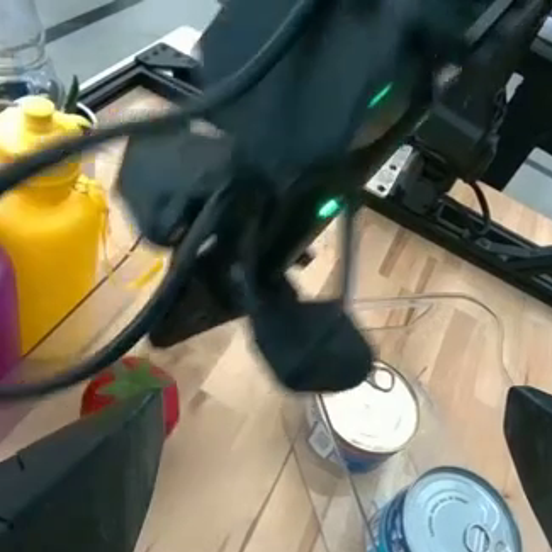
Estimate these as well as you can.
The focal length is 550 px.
[request] From the camera's view, would pushing the red toy tomato located at (133,376) on its right side make it slide toward the yellow bottle located at (45,219)?
[reply] yes
[request] Suppose the red toy tomato located at (133,376) slid a tiny bit right within the picture. Would its on-screen distance from the yellow bottle located at (45,219) grow?
[reply] yes
